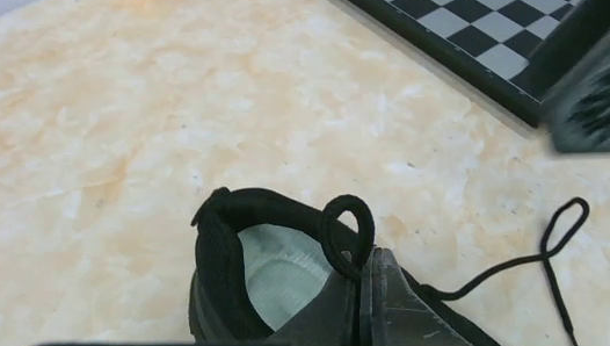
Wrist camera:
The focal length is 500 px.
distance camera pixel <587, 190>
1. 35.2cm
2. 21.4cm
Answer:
1
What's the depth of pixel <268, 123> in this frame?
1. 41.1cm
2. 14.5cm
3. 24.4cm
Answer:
1
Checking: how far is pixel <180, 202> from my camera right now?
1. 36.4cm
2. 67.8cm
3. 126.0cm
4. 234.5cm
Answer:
1
